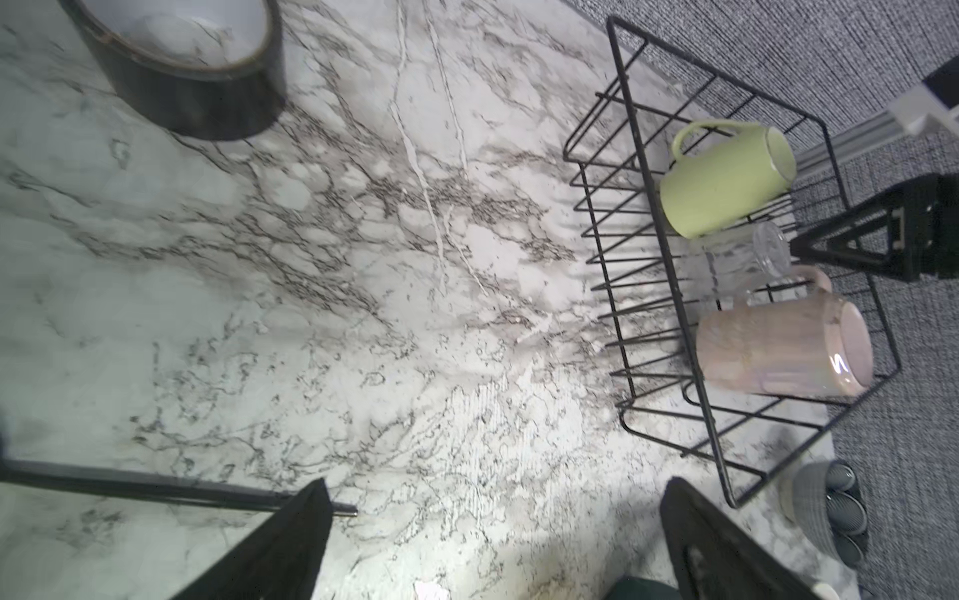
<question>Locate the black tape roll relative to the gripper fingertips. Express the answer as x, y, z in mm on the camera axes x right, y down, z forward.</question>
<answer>-183, -211, 129</answer>
